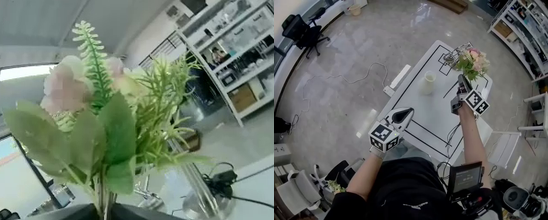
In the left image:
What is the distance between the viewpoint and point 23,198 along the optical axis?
187.3cm

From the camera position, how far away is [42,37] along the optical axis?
1.737 meters

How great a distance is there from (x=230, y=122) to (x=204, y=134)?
57.4 centimetres

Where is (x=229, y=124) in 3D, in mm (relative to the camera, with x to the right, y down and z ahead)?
(1798, 221, 2558)

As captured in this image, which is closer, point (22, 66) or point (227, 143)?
point (22, 66)

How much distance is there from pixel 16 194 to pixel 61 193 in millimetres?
1036

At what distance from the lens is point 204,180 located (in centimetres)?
33.5

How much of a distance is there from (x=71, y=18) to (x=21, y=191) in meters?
3.416

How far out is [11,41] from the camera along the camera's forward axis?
1.279m

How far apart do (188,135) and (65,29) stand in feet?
9.987

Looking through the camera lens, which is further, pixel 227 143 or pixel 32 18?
pixel 227 143

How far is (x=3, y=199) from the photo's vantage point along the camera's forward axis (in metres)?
1.556

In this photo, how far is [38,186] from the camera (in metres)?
2.255

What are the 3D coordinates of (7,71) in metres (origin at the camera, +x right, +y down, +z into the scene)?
(-1.545, -0.567, 1.284)

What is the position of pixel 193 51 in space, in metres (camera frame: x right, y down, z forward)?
(0.968, -1.005, 2.349)

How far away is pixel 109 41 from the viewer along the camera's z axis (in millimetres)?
3100

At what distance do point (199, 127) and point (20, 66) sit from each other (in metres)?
3.498

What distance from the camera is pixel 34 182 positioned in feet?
7.369

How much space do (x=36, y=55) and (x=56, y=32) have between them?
1.656ft

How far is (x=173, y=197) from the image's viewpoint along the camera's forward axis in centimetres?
46.8
